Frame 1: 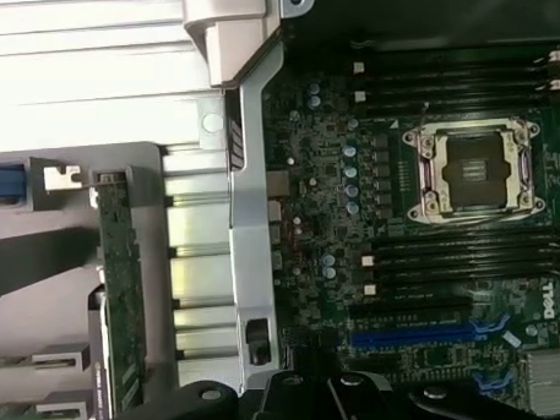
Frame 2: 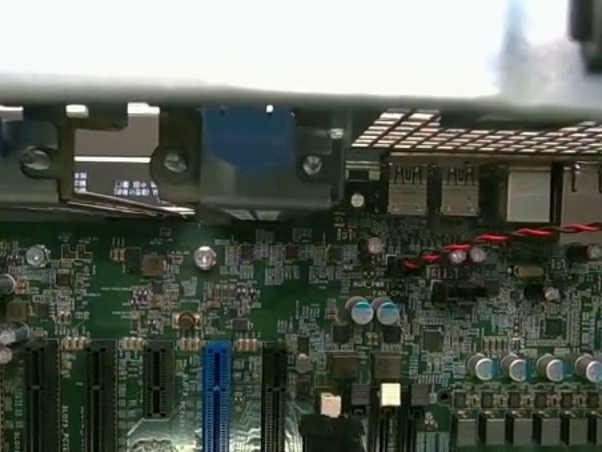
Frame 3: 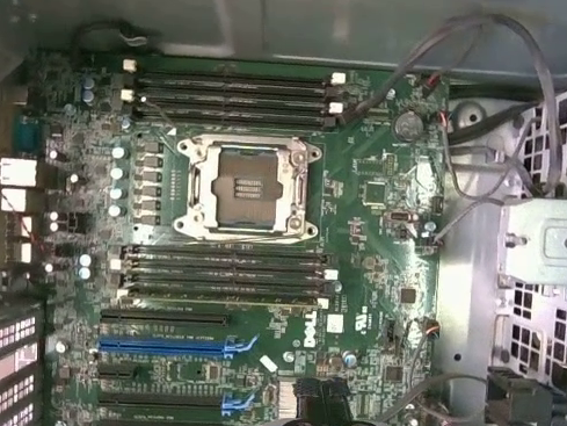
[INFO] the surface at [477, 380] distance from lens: 13.5 in
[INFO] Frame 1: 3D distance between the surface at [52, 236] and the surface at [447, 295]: 11.1 in
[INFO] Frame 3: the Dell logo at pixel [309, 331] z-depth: 13.0 in
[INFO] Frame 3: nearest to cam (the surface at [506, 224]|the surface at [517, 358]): the surface at [506, 224]
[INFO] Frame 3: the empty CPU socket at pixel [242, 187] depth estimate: 13.0 in
